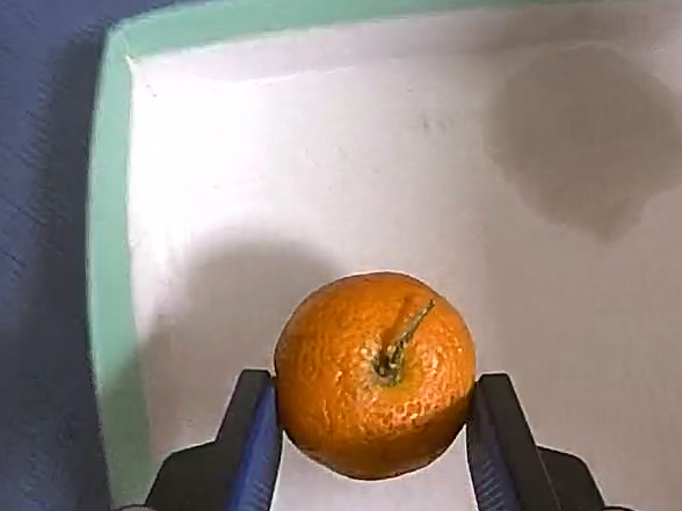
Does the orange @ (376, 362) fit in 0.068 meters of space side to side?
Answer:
Yes
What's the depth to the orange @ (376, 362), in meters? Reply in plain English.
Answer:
The z-distance from the camera to the orange @ (376, 362) is 0.104 meters.
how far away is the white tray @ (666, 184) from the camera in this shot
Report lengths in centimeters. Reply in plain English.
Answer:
The distance from the camera to the white tray @ (666, 184) is 16.5 centimeters.
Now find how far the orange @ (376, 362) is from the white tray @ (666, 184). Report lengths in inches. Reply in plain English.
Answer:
The segment joining the white tray @ (666, 184) and the orange @ (376, 362) has a length of 3.9 inches.
